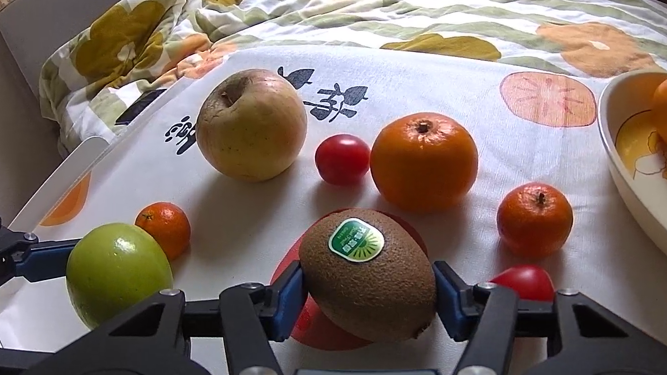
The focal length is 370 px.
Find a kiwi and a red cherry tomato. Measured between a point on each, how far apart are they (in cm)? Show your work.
Kiwi: at (381, 297), depth ≈ 11.6 cm
Red cherry tomato: at (342, 156), depth ≈ 21.6 cm
Difference across the image ≈ 5.5 cm
Depth difference = 21.6 - 11.6 = 10.0 cm
Straight-line distance = √(difference across the image² + depth difference²) = √(5.5² + 10.0²) = 11.4 cm
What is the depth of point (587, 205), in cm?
18.9
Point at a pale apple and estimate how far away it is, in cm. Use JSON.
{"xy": [251, 124], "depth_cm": 20.1}
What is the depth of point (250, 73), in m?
0.217
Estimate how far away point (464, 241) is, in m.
0.187
